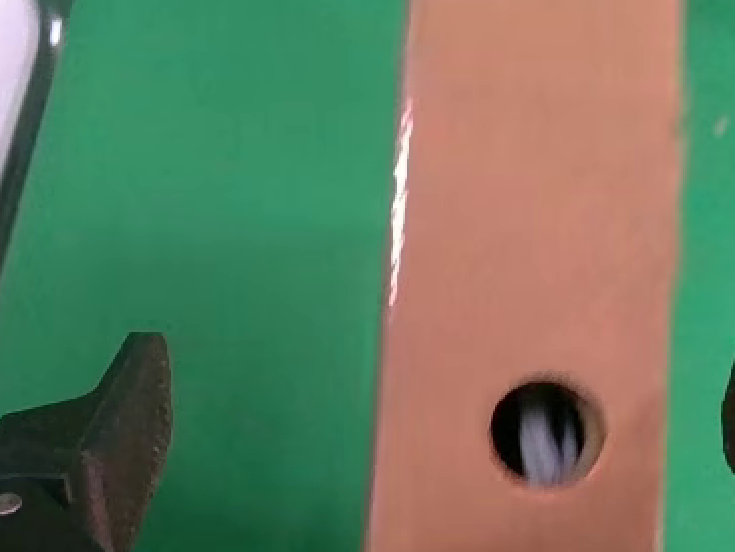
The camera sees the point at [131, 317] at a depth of 415 millimetres.
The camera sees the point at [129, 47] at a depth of 438 millimetres.
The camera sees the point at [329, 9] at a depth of 431 millimetres.
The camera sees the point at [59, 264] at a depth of 423 millimetres.
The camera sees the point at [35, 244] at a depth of 426 millimetres.
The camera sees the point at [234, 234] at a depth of 417 millimetres.
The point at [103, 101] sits 434 millimetres from the camera.
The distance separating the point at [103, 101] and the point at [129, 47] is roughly 30 millimetres.
